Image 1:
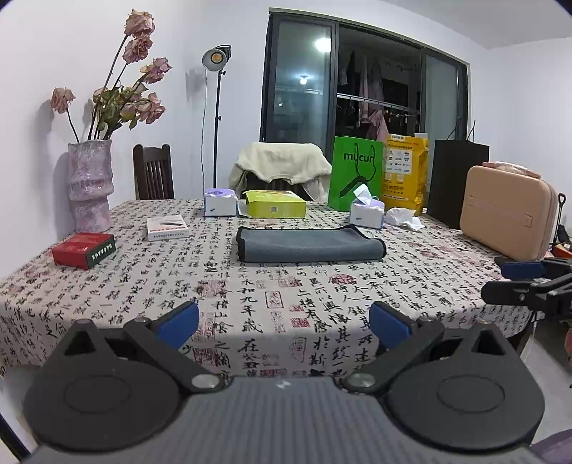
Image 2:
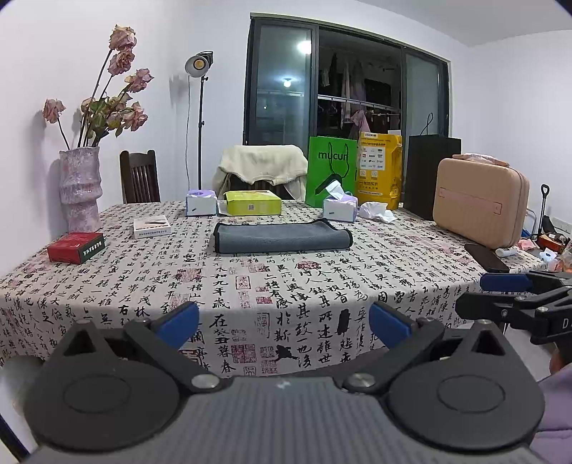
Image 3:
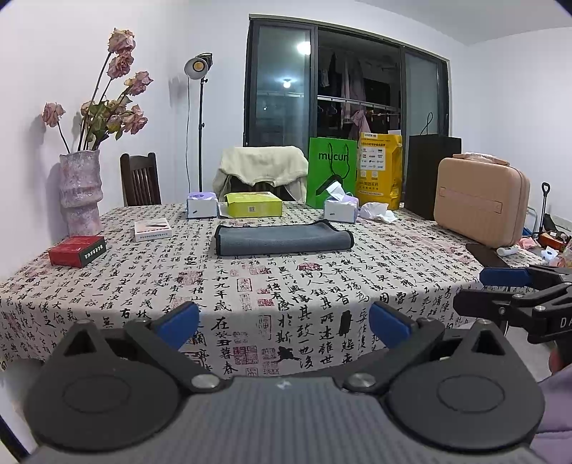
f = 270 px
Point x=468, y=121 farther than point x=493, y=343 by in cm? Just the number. 247.2
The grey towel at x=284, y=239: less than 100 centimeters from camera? yes
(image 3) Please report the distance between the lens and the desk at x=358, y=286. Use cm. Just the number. 42.1
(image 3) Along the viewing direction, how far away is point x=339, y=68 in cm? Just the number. 318.4
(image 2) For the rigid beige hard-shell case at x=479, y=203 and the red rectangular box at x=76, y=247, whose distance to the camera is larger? rigid beige hard-shell case
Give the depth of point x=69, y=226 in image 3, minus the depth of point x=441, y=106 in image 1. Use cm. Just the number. -178.9
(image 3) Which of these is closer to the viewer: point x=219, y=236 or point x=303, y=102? point x=219, y=236
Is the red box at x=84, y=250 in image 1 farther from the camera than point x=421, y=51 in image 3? no
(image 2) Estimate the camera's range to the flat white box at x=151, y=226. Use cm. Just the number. 61.6
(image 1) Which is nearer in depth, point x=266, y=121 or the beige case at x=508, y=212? beige case at x=508, y=212
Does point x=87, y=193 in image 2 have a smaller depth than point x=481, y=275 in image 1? no
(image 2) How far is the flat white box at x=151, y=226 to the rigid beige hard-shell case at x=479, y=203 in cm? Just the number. 89.3
